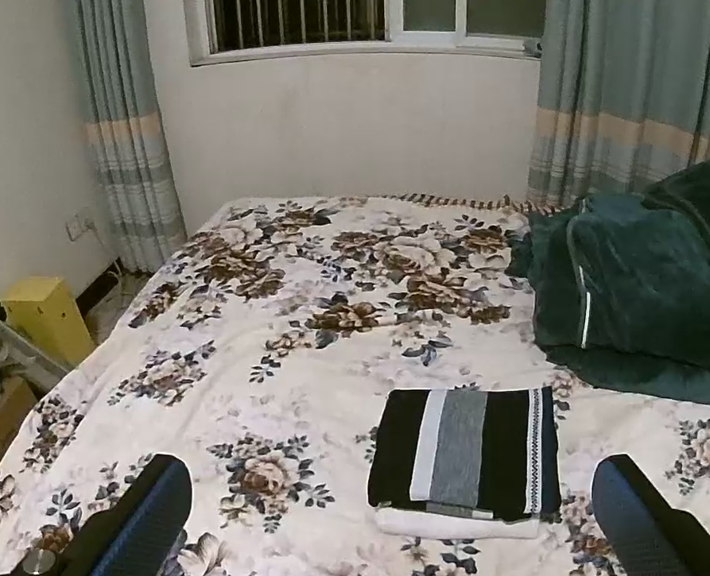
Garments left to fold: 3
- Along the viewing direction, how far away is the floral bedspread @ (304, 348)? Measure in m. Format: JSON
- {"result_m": 1.05}
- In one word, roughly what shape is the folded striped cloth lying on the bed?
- Rectangular
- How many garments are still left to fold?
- 3 garments
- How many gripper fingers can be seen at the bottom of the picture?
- Two
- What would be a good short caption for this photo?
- Folded striped cloth on a floral bed
